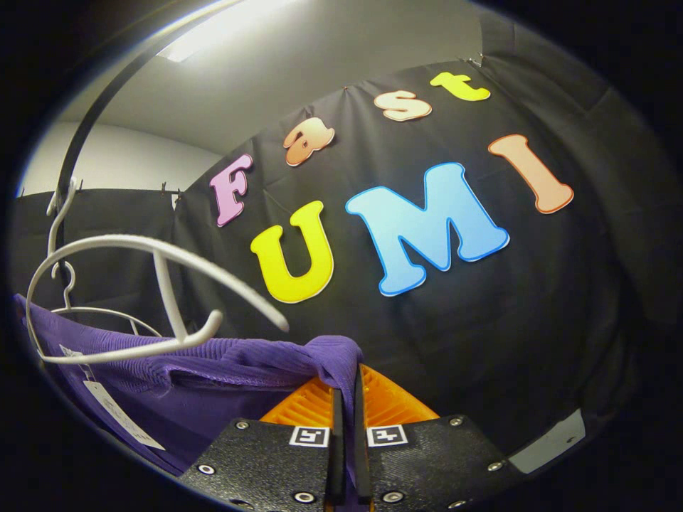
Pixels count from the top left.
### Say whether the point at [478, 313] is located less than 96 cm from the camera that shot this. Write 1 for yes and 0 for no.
1

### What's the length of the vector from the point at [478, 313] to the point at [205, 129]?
Approximately 269.6 cm

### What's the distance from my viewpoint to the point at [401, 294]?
Approximately 56.9 cm

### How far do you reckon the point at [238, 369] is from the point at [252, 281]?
Approximately 71.7 cm

